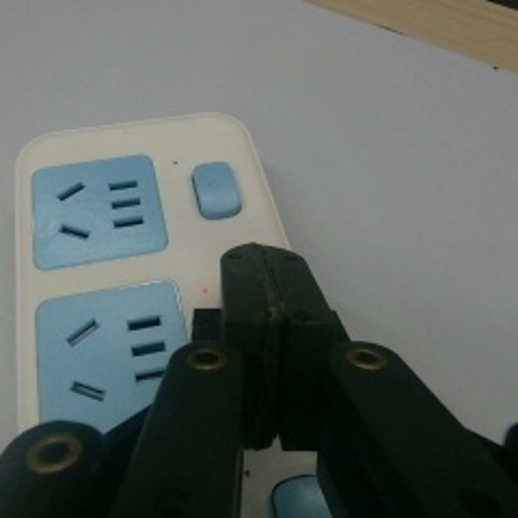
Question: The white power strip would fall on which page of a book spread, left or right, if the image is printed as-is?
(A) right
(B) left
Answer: (B)

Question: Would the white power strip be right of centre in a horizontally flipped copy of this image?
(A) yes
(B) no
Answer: (A)

